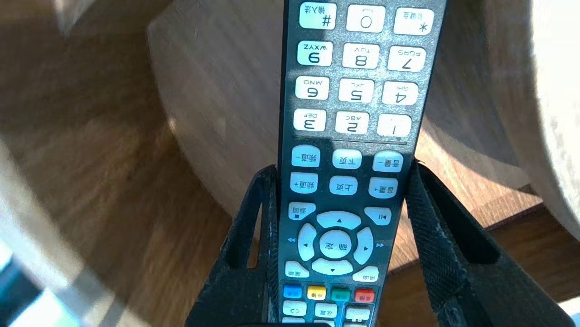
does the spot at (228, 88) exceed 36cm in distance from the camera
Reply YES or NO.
NO.
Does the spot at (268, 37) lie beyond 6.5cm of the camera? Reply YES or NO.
YES.
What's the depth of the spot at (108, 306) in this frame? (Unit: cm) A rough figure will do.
Approximately 13cm.
